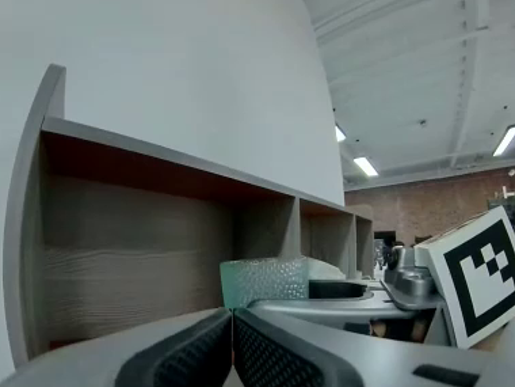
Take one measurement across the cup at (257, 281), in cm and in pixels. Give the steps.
True size ≈ 7.6 cm
Edge pixels: (221, 285), (308, 277)
Apparent size = √((308 - 221)² + (285 - 277)²) = 87 px
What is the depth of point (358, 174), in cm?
436.3
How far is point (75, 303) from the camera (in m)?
0.202
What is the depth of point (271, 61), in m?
0.557
